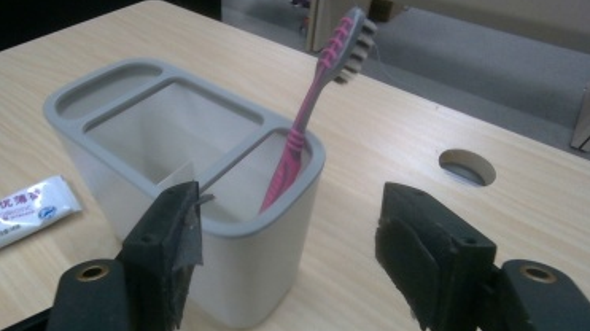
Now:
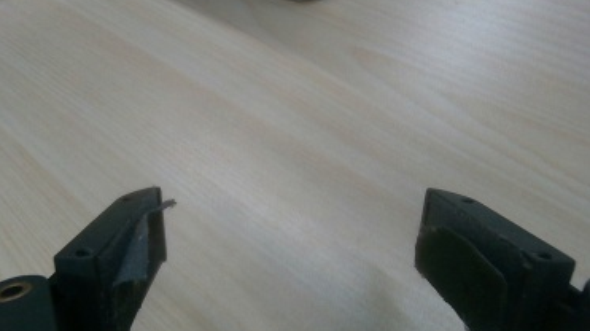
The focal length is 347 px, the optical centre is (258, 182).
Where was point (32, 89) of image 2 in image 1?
out of view
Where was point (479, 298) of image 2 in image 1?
on the gripper
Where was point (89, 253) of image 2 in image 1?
on the gripper
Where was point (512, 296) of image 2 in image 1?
on the gripper
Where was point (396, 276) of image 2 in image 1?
out of view
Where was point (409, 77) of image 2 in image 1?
out of view
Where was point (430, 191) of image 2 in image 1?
on the gripper
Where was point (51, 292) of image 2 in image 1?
on the gripper
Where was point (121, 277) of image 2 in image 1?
on the gripper
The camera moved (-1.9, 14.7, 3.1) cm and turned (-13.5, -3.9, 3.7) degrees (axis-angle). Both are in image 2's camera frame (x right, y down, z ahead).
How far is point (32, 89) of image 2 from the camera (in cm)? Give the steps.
Same point in image 1: out of view, so can't triangulate
Depth by eye ≈ 18.9 cm
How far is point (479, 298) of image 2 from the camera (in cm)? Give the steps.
Same point in image 1: it moves with the camera, so can't triangulate
Depth by eye ≈ 7.1 cm
